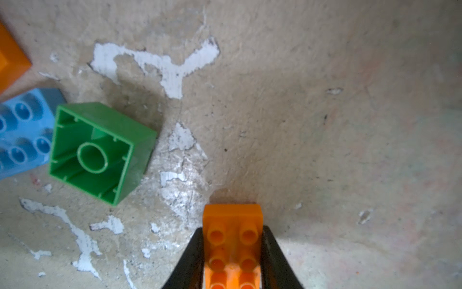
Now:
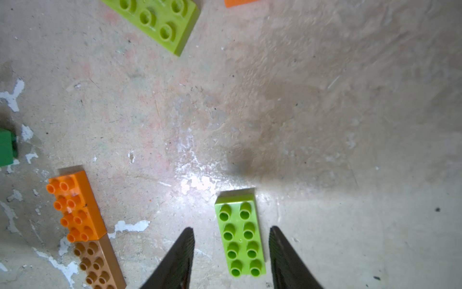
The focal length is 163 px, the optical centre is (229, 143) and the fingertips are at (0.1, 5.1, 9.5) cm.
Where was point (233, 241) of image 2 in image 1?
out of view
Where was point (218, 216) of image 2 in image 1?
out of view
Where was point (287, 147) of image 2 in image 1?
out of view
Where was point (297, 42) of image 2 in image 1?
out of view
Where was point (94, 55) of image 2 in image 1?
[399, 49]
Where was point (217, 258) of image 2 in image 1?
out of view
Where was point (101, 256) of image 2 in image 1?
out of view
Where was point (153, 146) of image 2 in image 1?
[412, 210]
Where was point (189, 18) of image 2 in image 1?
out of view
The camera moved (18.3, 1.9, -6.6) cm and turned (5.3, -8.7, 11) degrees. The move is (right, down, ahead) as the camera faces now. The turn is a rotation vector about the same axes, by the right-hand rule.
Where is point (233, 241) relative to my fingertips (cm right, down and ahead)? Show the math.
In image 1: out of view, so can't triangulate
Depth by eye ≈ 13.0 cm
Right of the camera ≈ 0.3 cm
Down from the camera ≈ 7.3 cm
Offset = (right, down, depth) - fingertips = (0.3, 7.3, 13.0) - (0.1, 5.1, 9.5) = (0.2, 2.2, 3.5) cm
Would closing now pinch that exact spot? no
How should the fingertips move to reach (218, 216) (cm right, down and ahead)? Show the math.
In image 1: out of view, so can't triangulate
Depth by eye ≈ 12.6 cm
Right of the camera ≈ -0.9 cm
Down from the camera ≈ 5.2 cm
Offset = (right, down, depth) - fingertips = (-0.9, 5.2, 12.6) - (0.1, 5.1, 9.5) = (-1.0, 0.1, 3.1) cm
Would closing now pinch that exact spot? no
